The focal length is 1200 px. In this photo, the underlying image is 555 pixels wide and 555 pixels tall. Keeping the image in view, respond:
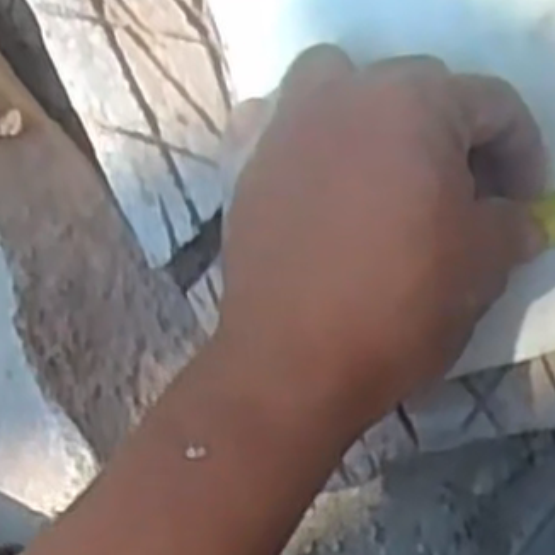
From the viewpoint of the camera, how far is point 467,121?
328 mm

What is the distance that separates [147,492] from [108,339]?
0.18 metres

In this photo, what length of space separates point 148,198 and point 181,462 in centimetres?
15.5

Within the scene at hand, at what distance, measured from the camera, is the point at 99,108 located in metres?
0.41

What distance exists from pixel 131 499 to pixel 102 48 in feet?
0.62

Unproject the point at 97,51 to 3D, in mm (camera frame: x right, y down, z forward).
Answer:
(-61, -76, 406)

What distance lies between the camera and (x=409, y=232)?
30.6cm

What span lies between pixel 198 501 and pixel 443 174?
0.11 meters

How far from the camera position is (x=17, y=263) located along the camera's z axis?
1.354 ft

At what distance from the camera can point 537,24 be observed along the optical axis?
15.40 inches

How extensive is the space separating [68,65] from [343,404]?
0.581ft

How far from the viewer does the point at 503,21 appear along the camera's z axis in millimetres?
391

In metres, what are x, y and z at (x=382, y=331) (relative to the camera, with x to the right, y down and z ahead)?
(0.025, 0.013, 0.297)

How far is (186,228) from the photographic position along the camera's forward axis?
16.04 inches

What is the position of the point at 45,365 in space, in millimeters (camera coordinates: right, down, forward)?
(-81, 31, 416)

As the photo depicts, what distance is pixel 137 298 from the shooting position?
17.68 inches

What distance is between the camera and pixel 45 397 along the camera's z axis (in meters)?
0.41
